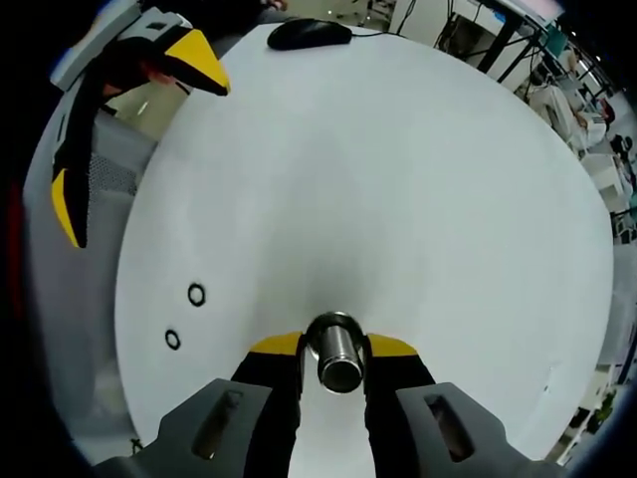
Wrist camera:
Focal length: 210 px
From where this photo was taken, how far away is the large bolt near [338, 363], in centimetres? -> Estimated at 7.4 centimetres.
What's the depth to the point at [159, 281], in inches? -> I'd estimate 5.5 inches.
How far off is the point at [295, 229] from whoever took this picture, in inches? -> About 5.8 inches from the camera.
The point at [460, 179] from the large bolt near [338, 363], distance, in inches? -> approx 6.9 inches
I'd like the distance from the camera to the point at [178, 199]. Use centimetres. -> It's roughly 15.0 centimetres from the lens.
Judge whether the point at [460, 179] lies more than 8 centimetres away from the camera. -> Yes
